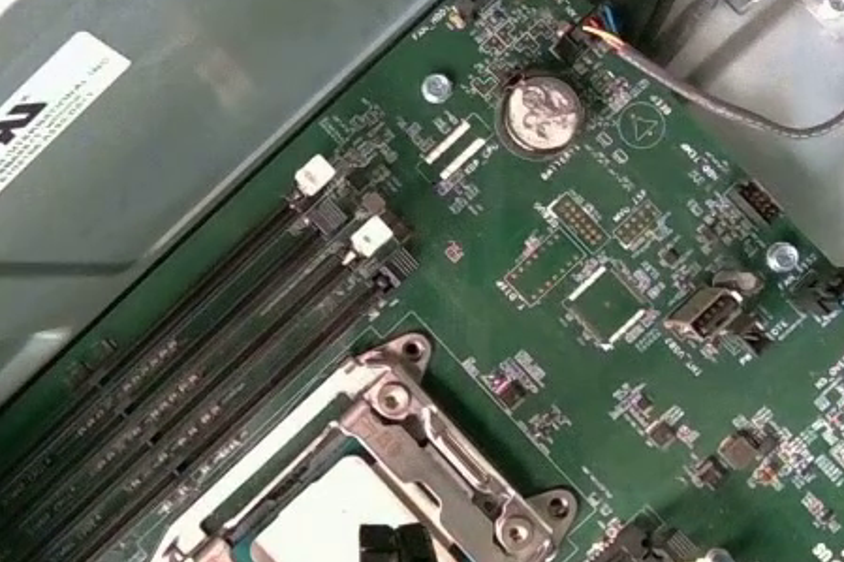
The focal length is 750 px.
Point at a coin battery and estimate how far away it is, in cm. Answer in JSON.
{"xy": [540, 111], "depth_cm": 19.2}
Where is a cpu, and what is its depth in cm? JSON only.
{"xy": [307, 553], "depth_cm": 18.8}
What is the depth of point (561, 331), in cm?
19.6
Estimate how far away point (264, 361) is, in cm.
19.7
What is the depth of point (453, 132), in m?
0.198
